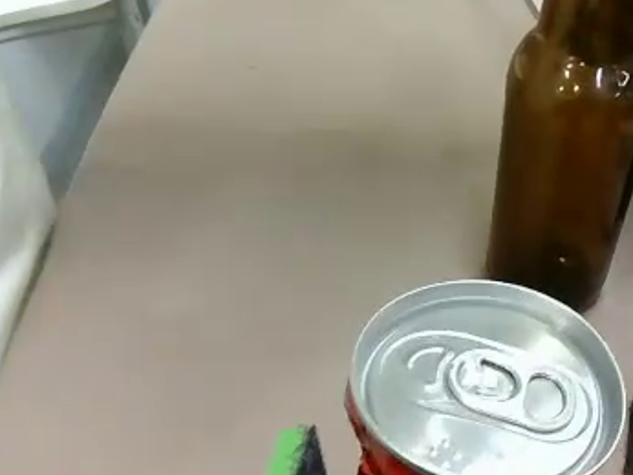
Input: Which is nearer to the camera, would you say: the spot at (630, 57) or the red can located at (489, 388)?
Output: red can located at (489, 388)
Input: What's the depth of the spot at (471, 75) in this frame? Give it in inches.
Output: 16.3
Input: From where the camera stands, is the spot at (187, 220) or the spot at (410, 94) closer?
Output: spot at (187, 220)
Input: How far into the scene is the spot at (187, 386), counting from the camera? Give it in inches.
Output: 10.4
Input: Tell me if the spot at (96, 158) is beyond 6.2 inches from the camera.
Output: Yes
Input: Estimate the camera's range to the spot at (311, 86). Give it in inches.
Output: 16.5
Input: Tell me how far it is between the red can located at (489, 388) and the spot at (187, 386). Give it in inches.
Output: 6.9
